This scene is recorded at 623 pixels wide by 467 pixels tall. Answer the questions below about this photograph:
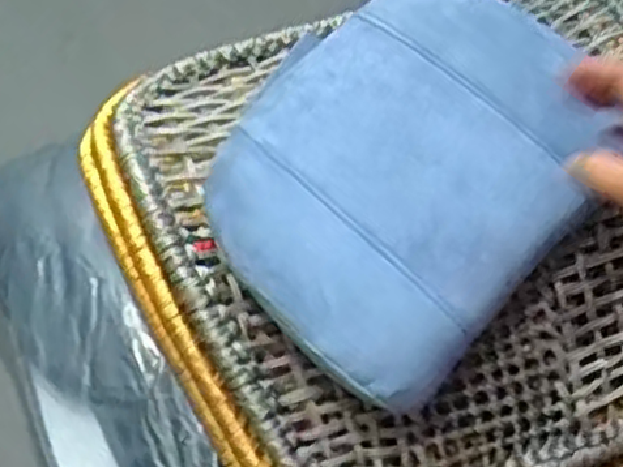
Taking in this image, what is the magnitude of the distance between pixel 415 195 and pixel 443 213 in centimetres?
2.1

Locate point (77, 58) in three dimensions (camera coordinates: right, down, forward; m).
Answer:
(-0.255, -0.192, 1.028)

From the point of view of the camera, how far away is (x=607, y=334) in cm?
64.9

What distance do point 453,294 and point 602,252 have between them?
0.148 metres

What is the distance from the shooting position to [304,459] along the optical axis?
2.062ft

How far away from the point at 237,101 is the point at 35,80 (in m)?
0.361

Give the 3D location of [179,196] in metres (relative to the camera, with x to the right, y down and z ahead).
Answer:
(-0.094, -0.026, 0.663)

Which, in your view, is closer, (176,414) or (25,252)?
(176,414)

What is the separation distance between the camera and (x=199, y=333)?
0.625 m

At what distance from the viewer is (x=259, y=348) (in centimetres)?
64.3

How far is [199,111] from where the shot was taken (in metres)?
0.734

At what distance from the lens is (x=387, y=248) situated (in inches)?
22.46

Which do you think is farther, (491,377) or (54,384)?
(54,384)

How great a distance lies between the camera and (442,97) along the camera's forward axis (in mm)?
602

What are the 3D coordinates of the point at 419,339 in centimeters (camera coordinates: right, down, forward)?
(6.7, 6.6, 56.0)

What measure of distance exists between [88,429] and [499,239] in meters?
0.380

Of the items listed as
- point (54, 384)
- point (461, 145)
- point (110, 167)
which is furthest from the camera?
point (54, 384)

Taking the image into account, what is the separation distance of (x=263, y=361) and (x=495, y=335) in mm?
166

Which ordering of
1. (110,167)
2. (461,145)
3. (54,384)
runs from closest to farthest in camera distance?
(461,145), (110,167), (54,384)

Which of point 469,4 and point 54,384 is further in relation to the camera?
point 54,384

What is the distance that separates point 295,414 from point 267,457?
1.41 inches

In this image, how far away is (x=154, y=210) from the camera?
0.640 m

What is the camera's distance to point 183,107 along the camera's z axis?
29.37 inches
